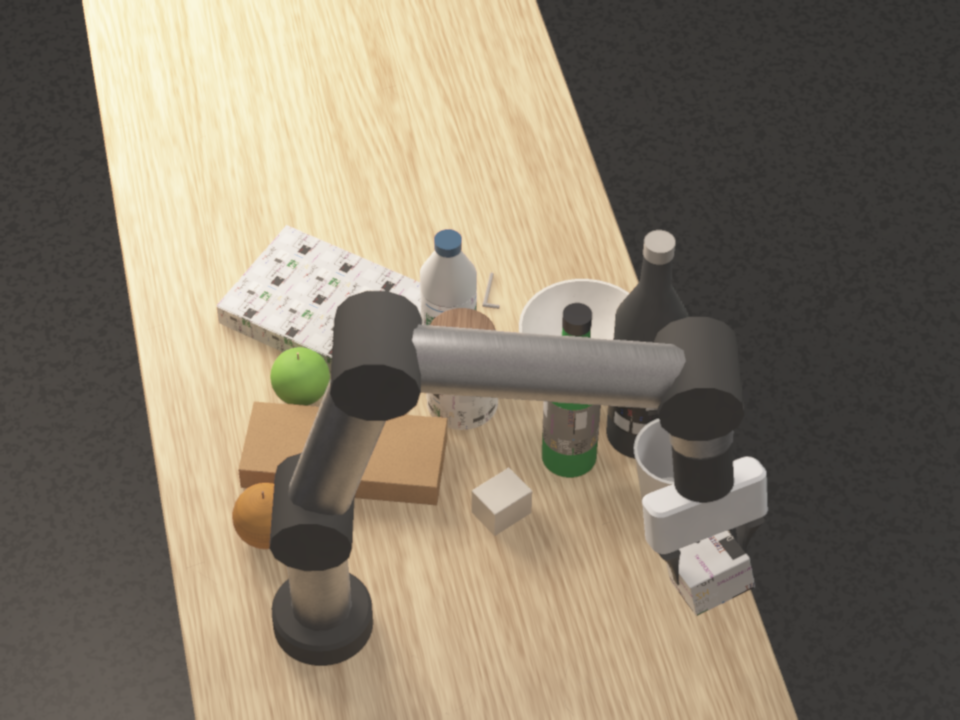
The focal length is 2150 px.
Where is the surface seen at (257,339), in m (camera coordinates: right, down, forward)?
(-0.250, -0.023, 2.418)

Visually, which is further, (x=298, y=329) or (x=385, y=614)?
(x=298, y=329)

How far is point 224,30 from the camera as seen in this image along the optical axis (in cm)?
275.8

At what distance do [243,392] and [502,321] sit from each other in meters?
0.30

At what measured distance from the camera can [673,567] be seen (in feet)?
6.77

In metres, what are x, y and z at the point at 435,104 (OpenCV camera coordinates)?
(-0.055, -0.317, 2.671)

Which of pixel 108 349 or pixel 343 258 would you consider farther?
pixel 108 349

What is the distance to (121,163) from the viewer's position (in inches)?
102.41

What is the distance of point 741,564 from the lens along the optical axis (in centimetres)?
207.2

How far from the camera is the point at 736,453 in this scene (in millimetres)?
3391

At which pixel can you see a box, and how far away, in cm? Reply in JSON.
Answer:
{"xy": [712, 572], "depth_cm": 206.9}

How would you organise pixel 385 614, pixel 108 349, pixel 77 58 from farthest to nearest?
pixel 77 58, pixel 108 349, pixel 385 614

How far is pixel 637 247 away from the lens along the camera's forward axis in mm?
3678

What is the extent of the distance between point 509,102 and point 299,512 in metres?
0.86

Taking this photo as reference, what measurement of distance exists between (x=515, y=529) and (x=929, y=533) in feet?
4.04

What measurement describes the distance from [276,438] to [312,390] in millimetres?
71

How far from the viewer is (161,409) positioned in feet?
7.72

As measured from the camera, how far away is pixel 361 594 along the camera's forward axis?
84.92 inches
